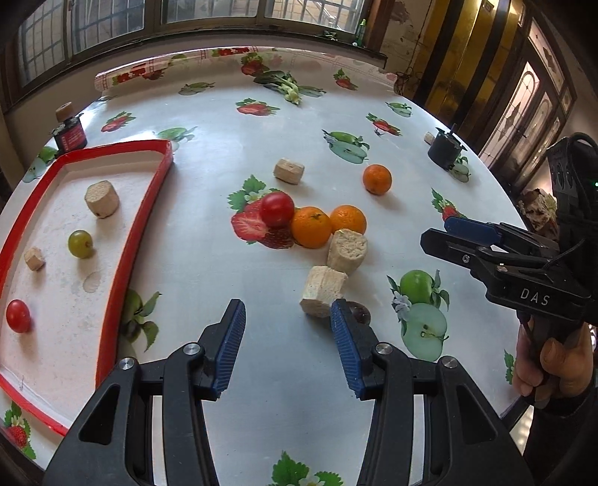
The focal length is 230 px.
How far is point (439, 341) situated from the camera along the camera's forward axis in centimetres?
16.4

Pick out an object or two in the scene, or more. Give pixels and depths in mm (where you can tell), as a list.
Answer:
- red tomato (17, 316)
- green grape (80, 243)
- dark fruit (360, 312): 146 mm

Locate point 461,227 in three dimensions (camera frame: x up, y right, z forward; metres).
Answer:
(0.016, 0.156, 0.163)

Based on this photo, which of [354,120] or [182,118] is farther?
[354,120]

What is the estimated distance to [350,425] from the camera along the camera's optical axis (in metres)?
0.120

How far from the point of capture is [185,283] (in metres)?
0.164

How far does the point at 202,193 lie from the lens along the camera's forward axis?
0.218m

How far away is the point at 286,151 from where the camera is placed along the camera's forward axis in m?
0.280

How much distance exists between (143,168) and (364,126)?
14.75 inches

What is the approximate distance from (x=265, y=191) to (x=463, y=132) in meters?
1.620

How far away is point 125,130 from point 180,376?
0.398 metres

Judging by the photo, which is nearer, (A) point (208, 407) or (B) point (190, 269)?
(A) point (208, 407)

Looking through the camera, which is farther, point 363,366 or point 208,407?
point 208,407

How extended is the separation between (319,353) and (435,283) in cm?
14.3

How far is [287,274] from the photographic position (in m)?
0.182

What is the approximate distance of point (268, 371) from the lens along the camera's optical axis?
0.454ft

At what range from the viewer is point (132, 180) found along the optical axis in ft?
0.701

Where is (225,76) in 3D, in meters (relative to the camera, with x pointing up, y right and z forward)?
(0.421, -0.155, 0.448)
